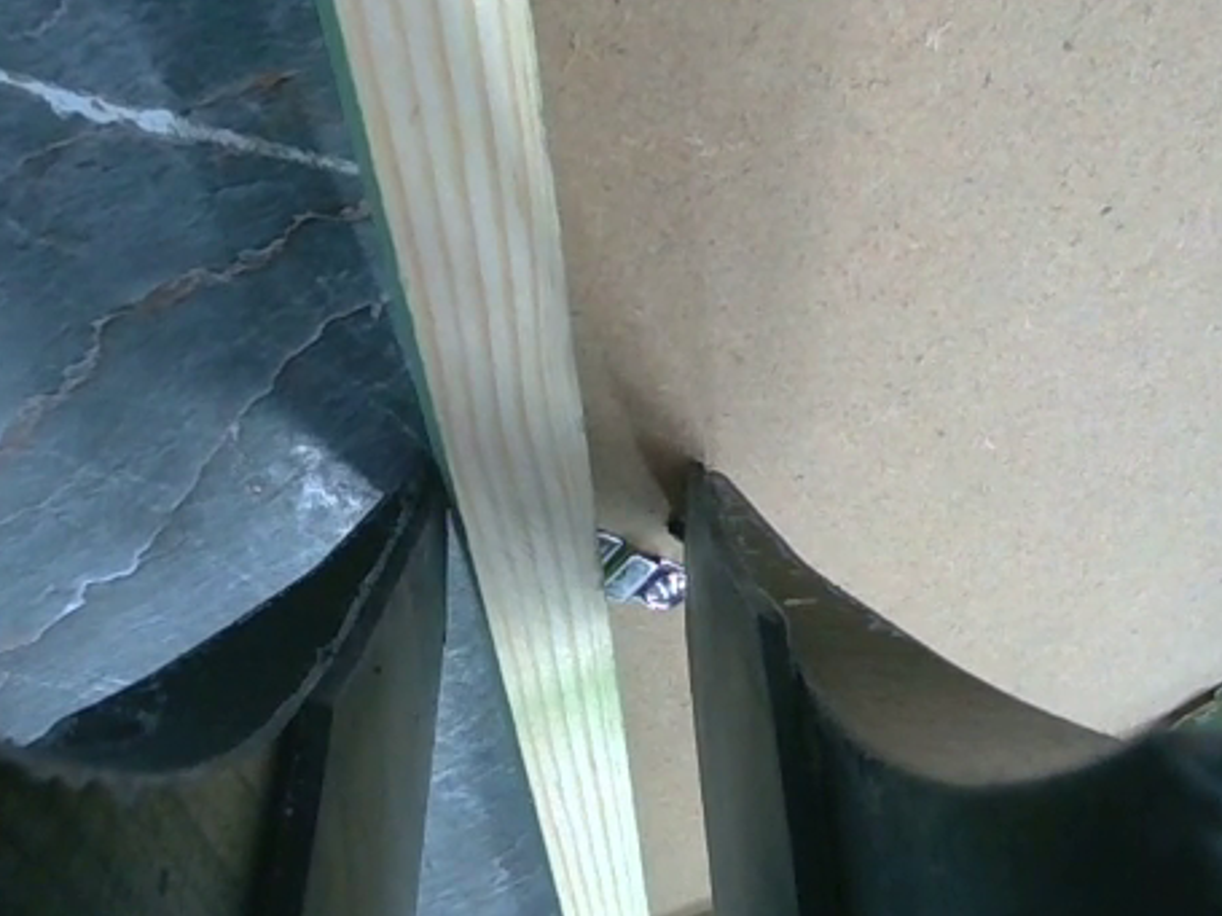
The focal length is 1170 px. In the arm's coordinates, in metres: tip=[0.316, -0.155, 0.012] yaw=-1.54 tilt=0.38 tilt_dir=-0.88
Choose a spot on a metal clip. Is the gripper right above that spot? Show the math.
Metal clip: pixel (643, 581)
Where the gripper would land: (564, 494)
Gap right in the image ~ 0.013 m
Gap up in the image ~ -0.025 m
Image right, in the arm's axes = (cos(yaw), sin(yaw)) = (cos(-1.54), sin(-1.54)) = (0.031, -1.000)
Image up, in the arm's axes = (-sin(yaw), cos(yaw)) = (1.000, 0.031)
Move = gap right * image right + gap up * image up = 0.013 * (0.031, -1.000) + (-0.025) * (1.000, 0.031) = (-0.025, -0.014) m
Target = tip + move = (0.316, -0.155) + (-0.025, -0.014) = (0.291, -0.169) m
Distance to move = sqrt((-0.025)**2 + (-0.014)**2) = 0.029 m
Lined up (within 0.02 m)? 0.029 >= 0.02, so no
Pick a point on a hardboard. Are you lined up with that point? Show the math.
Hardboard: pixel (1118, 36)
Where the gripper would land: (564, 494)
Gap right in the image ~ 0.070 m
Gap up in the image ~ 0.053 m
Image right, in the arm's axes = (cos(yaw), sin(yaw)) = (cos(-1.54), sin(-1.54)) = (0.031, -1.000)
Image up, in the arm's axes = (-sin(yaw), cos(yaw)) = (1.000, 0.031)
Move = gap right * image right + gap up * image up = 0.070 * (0.031, -1.000) + 0.053 * (1.000, 0.031) = (0.055, -0.068) m
Target = tip + move = (0.316, -0.155) + (0.055, -0.068) = (0.371, -0.223) m
Distance to move = sqrt(0.055**2 + (-0.068)**2) = 0.087 m
Lined up (within 0.02 m)? 0.087 >= 0.02, so no
